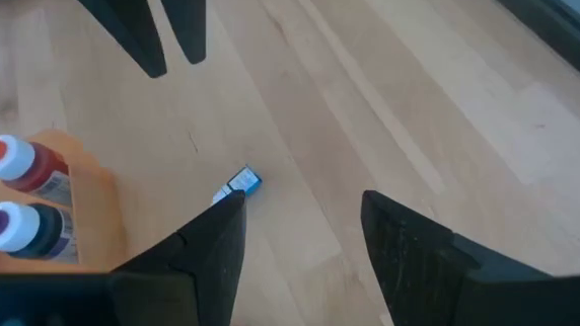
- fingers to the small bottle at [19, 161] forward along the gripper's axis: 10.0 centimetres
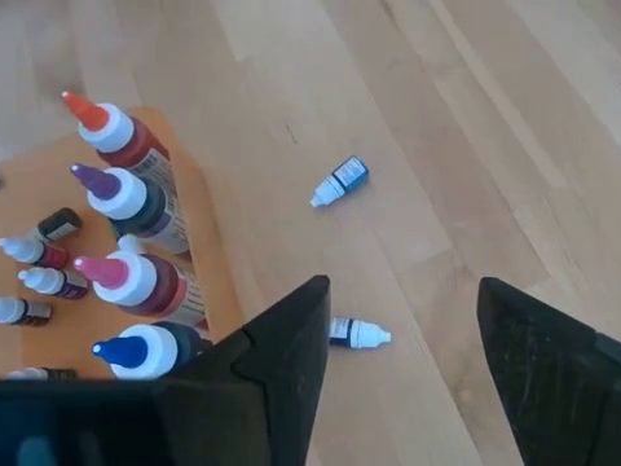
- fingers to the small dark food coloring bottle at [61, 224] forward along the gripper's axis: 20.3 centimetres
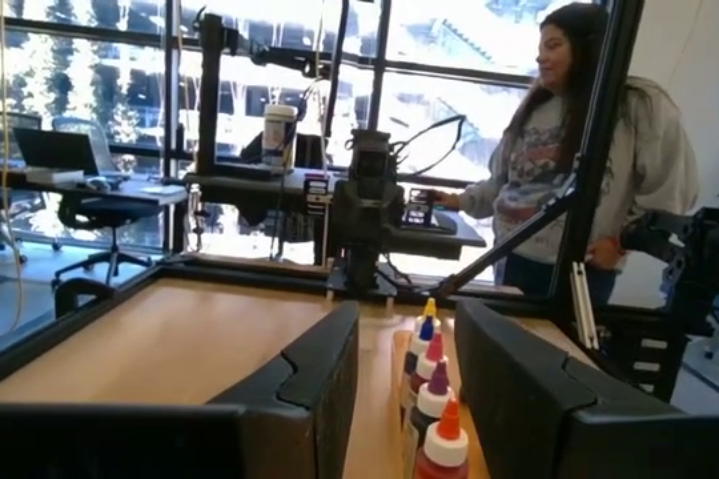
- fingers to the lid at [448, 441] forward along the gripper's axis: 11.5 centimetres
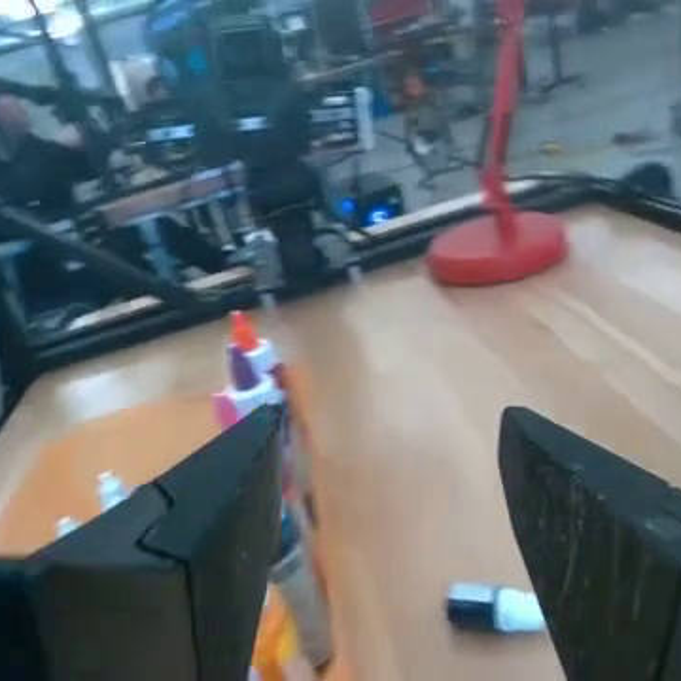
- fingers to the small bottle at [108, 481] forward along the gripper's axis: 23.9 centimetres
